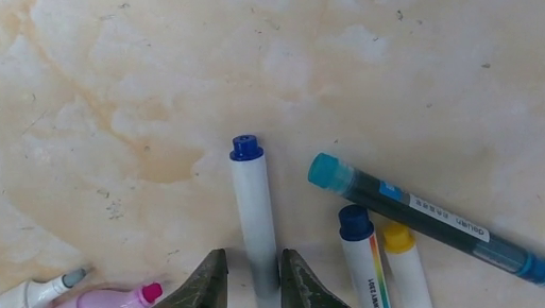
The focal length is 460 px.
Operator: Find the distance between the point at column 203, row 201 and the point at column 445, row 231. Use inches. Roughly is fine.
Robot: 3 in
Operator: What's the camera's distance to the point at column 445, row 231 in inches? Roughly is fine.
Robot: 5 in
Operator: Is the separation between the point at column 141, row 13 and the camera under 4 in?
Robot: No
